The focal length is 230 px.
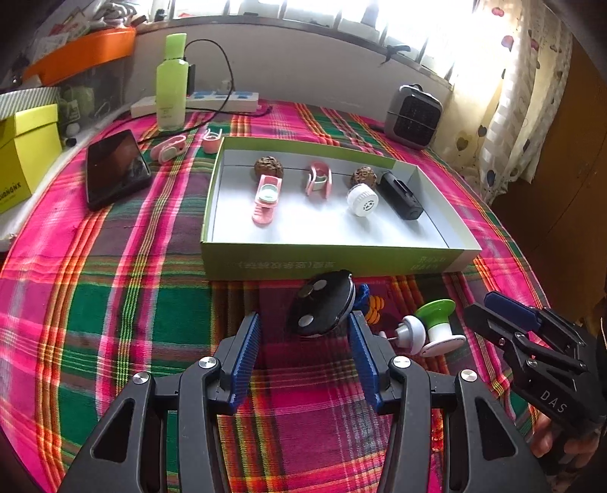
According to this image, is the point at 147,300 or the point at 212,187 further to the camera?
the point at 212,187

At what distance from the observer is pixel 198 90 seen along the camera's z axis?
428mm

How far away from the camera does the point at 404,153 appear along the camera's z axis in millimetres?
393

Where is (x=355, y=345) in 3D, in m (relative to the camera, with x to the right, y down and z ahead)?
(0.024, 0.040, 0.099)

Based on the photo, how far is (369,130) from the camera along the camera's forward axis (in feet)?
1.421

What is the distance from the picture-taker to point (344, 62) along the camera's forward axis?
44.7cm

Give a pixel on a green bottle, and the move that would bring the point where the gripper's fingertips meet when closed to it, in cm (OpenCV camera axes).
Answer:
(172, 83), offset (-17.9, -27.4, 8.6)

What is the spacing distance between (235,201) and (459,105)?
30.82 inches

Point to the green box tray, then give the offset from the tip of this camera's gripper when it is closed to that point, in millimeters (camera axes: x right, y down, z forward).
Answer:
(329, 262), offset (17, -32, 17)

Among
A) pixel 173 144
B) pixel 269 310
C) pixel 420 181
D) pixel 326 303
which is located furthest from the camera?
pixel 420 181

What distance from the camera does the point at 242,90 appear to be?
1.524ft

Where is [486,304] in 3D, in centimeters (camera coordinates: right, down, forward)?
(15.9, 4.1, 15.4)

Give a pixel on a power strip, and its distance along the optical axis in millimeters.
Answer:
[243,104], 344 millimeters

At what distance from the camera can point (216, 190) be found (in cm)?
17.3

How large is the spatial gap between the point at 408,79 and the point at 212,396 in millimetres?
796

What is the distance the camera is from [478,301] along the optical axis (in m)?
0.187

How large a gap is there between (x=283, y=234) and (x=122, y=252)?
129 mm

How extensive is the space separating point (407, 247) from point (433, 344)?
68mm

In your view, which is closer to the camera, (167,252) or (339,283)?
(339,283)

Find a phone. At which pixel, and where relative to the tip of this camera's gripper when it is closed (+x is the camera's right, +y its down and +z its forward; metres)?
(114,169), offset (-0.205, -0.131, 0.047)

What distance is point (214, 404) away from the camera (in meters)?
0.063
